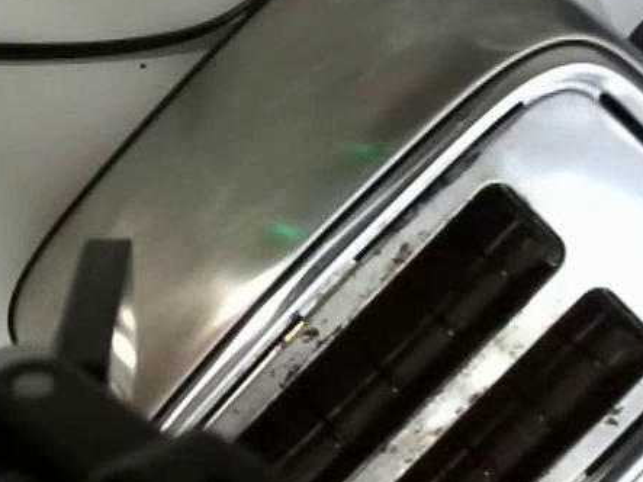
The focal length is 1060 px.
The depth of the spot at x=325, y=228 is 29.8 centimetres.
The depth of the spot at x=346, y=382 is 33.8 centimetres.
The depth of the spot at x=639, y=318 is 33.9 centimetres.
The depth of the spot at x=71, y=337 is 12.7 centimetres.
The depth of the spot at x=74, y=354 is 12.5 centimetres.
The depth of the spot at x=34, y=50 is 43.4 centimetres.
